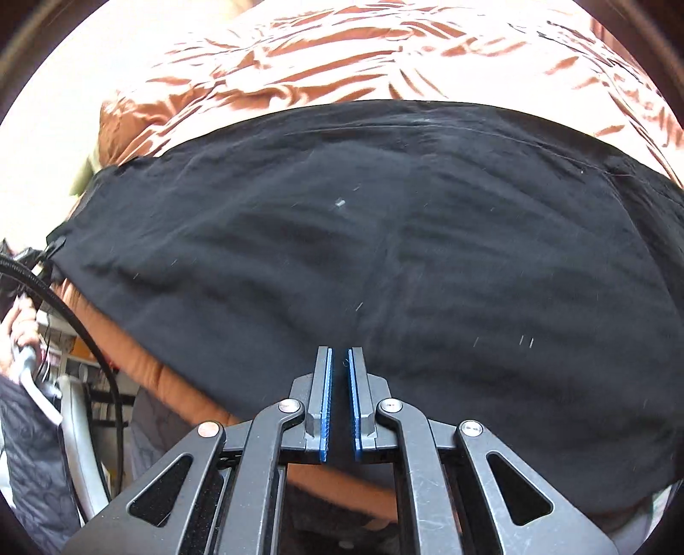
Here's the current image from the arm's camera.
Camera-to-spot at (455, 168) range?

I'd say 137 mm.

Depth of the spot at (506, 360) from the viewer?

Roughly 94 mm from the viewpoint.

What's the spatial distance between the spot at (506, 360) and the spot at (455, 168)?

It comes to 109 mm.

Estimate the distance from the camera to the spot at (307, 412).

Approximately 74 mm.

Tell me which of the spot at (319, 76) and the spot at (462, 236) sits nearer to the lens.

The spot at (462, 236).

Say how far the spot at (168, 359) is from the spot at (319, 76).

Looks like 362 mm.

